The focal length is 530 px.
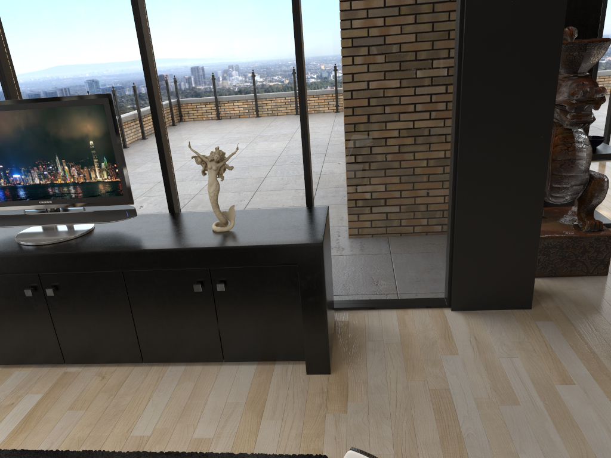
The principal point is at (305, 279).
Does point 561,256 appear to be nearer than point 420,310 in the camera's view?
No

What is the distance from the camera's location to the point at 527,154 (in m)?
2.90

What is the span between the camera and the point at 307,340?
270cm

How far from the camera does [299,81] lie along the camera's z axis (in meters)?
2.89

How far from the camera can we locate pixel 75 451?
92.4 inches

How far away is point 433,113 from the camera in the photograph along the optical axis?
9.68 ft

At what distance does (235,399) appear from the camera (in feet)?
8.65

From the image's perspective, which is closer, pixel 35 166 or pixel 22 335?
pixel 35 166

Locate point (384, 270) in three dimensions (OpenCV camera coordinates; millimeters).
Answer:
(504, -57, 3360)

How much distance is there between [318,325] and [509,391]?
98cm

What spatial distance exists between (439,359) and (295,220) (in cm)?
108

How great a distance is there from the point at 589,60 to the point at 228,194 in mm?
2400

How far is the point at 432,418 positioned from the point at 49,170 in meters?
2.30

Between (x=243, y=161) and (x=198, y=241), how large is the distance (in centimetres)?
76

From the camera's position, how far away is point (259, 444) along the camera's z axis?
232 cm

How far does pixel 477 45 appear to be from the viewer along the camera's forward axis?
106 inches

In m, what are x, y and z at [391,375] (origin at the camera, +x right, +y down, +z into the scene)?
(0.45, 0.50, 2.73)

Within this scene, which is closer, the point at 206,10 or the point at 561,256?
the point at 206,10

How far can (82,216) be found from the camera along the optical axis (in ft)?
9.39

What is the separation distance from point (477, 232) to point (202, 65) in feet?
6.05

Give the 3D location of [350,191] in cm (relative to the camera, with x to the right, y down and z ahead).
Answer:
(27, -53, 317)

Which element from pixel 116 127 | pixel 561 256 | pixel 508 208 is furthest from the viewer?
pixel 561 256

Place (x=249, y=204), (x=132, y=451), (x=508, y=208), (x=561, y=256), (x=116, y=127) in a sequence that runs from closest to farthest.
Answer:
(x=132, y=451) < (x=116, y=127) < (x=508, y=208) < (x=249, y=204) < (x=561, y=256)
